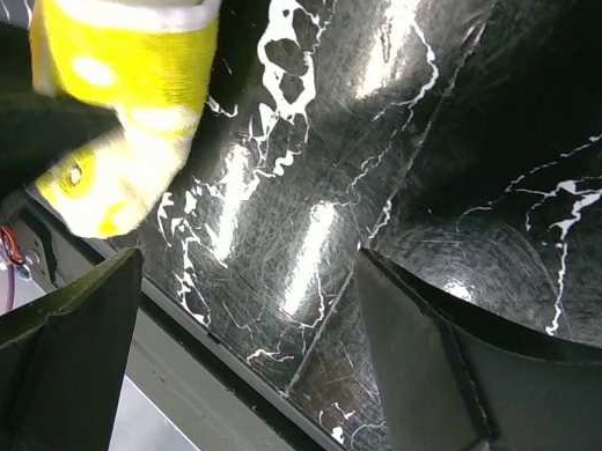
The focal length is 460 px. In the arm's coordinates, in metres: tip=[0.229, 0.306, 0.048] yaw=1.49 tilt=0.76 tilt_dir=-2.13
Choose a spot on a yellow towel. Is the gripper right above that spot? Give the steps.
Yellow towel: at (123, 32)
Going straight down, the gripper lands at: (313, 209)
Gap right in the image: about -0.041 m
Gap up in the image: about 0.068 m
Image right, in the arm's axes = (cos(yaw), sin(yaw)) = (cos(1.49), sin(1.49)) = (0.081, 0.997)
Image up, in the arm's axes = (-sin(yaw), cos(yaw)) = (-0.997, 0.081)
Move = gap right * image right + gap up * image up = -0.041 * (0.081, 0.997) + 0.068 * (-0.997, 0.081) = (-0.071, -0.035) m
New position = tip + move = (0.229, 0.306) + (-0.071, -0.035) = (0.158, 0.271) m
Length of the move = sqrt((-0.071)^2 + (-0.035)^2) = 0.079 m
Lined up (within 0.02 m)? 0.079 >= 0.02, so no
